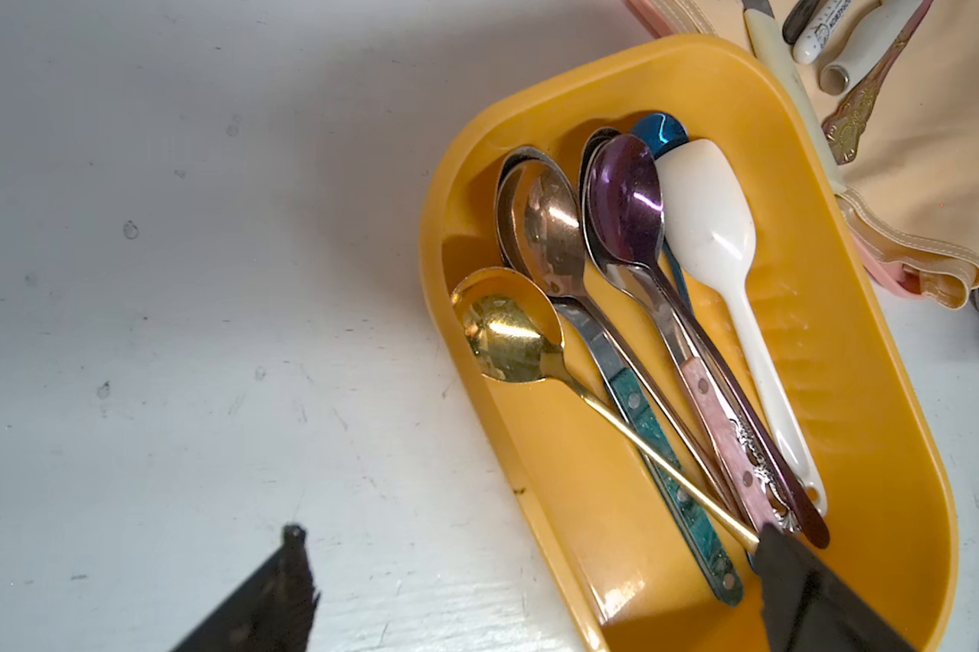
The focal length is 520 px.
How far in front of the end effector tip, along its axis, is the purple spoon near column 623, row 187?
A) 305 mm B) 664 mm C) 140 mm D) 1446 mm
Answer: C)
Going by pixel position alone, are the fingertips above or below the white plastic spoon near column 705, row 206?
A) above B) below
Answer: B)
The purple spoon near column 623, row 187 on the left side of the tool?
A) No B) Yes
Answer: A)
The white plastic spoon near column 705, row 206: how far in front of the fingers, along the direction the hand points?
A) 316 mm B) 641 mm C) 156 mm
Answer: C)
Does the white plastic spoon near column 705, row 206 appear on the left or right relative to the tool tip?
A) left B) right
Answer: B)
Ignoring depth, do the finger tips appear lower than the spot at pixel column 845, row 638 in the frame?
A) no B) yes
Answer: A)
